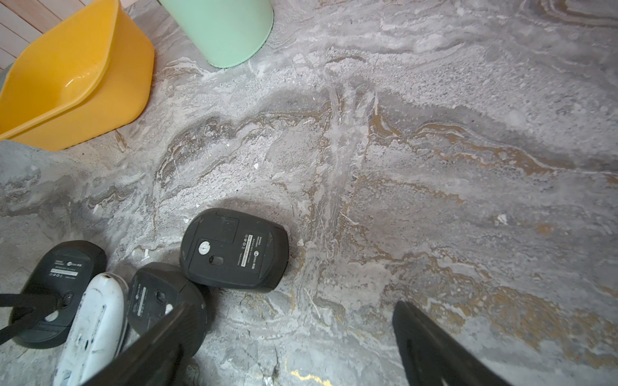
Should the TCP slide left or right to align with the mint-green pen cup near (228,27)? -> Left.
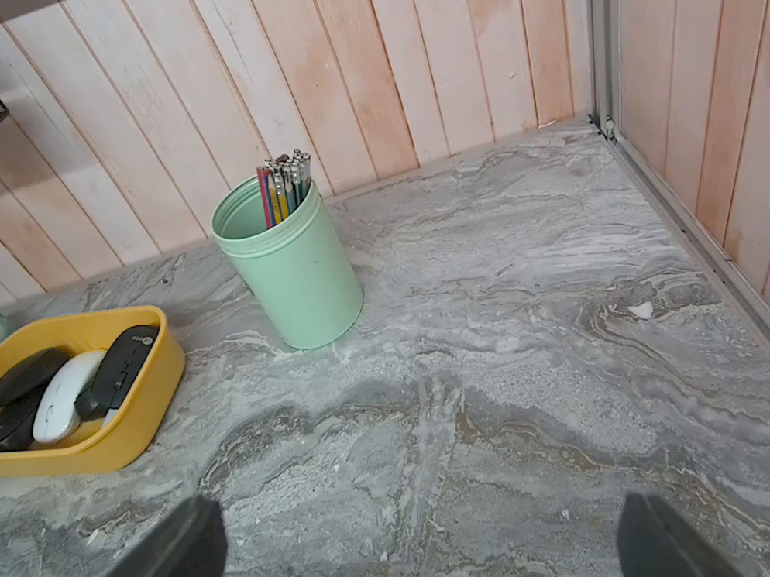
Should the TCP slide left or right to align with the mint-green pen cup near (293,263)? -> Left.
